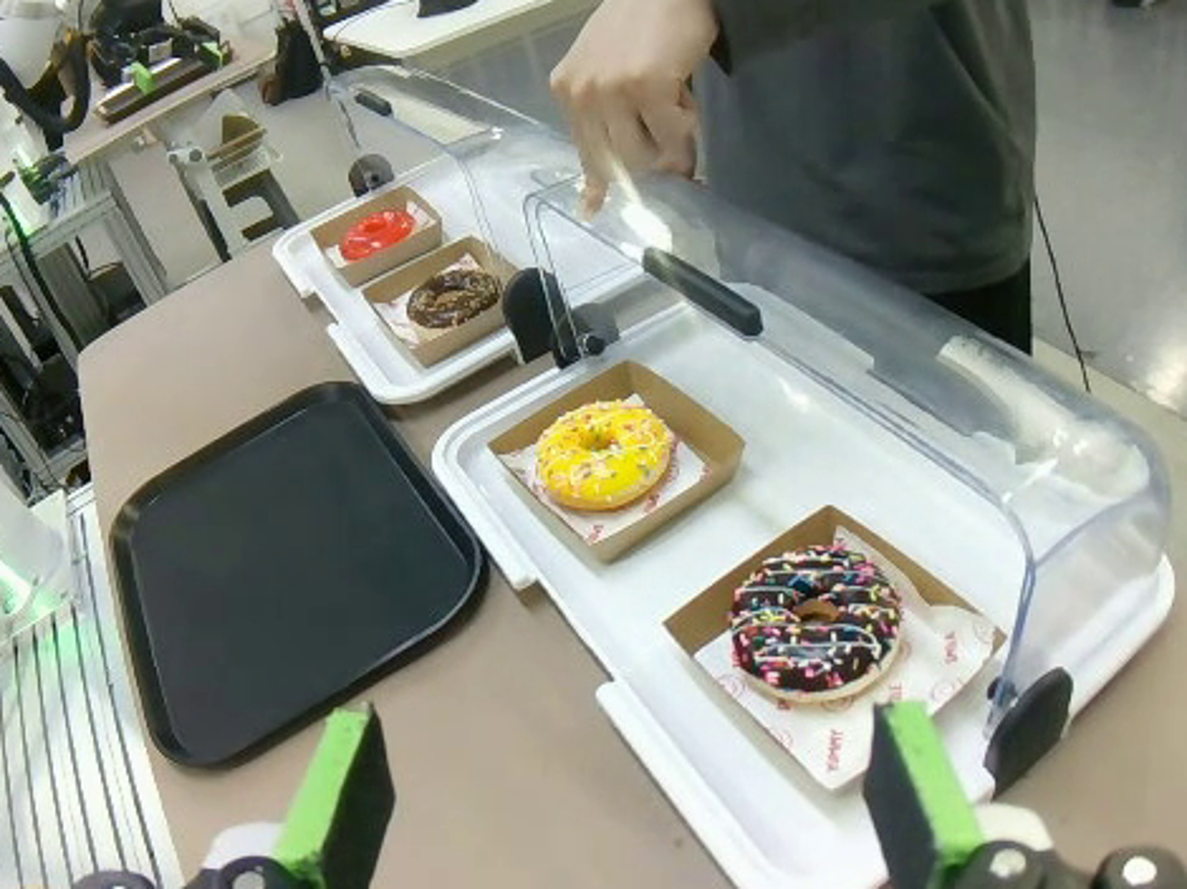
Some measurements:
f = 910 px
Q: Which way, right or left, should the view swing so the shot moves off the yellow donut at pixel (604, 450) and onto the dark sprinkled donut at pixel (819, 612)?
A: right
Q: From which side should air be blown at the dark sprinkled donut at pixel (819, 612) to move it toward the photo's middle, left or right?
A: right
